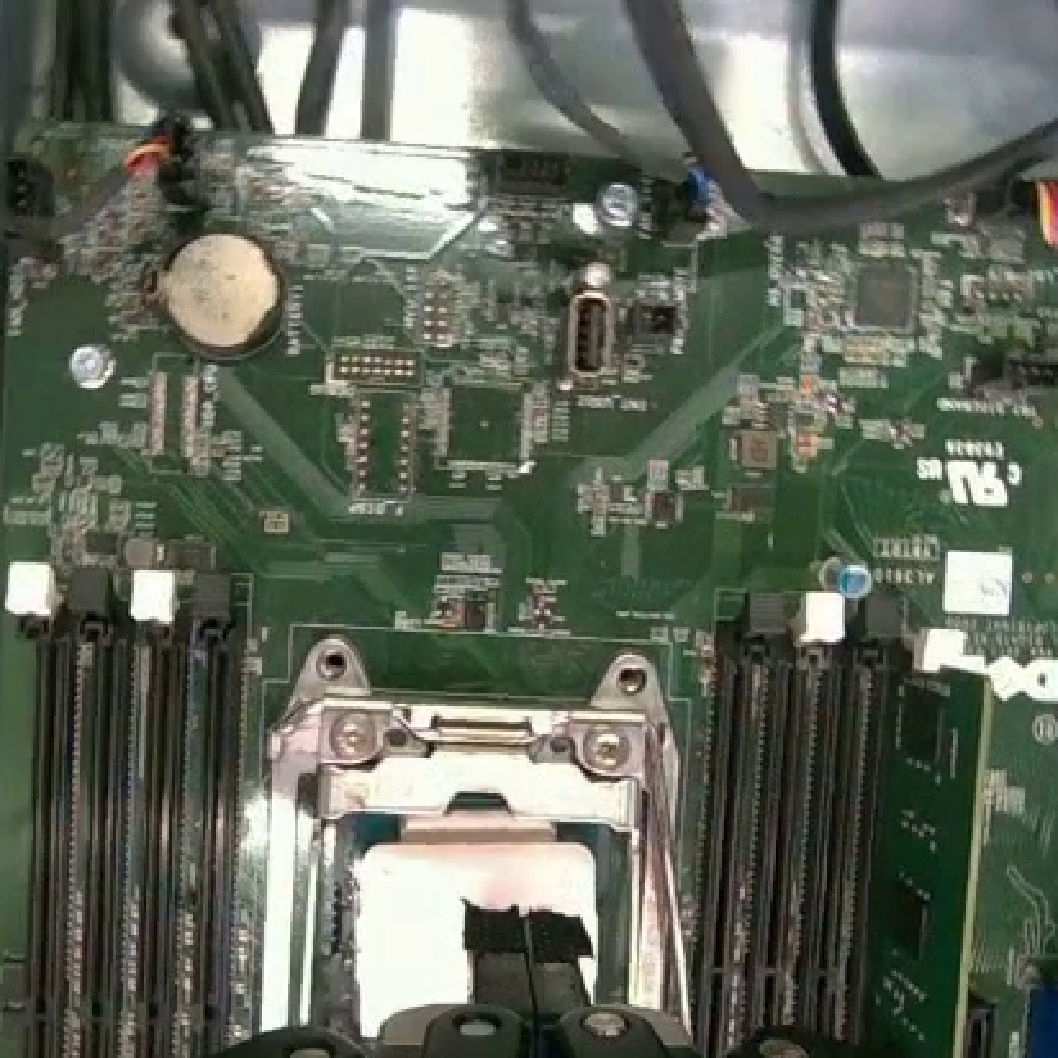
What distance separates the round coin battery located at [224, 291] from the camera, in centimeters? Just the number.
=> 18.3
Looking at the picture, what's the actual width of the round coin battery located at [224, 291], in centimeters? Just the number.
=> 2.3
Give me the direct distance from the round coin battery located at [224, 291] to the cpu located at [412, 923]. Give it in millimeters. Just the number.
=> 118
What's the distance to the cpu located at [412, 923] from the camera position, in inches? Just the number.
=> 7.1
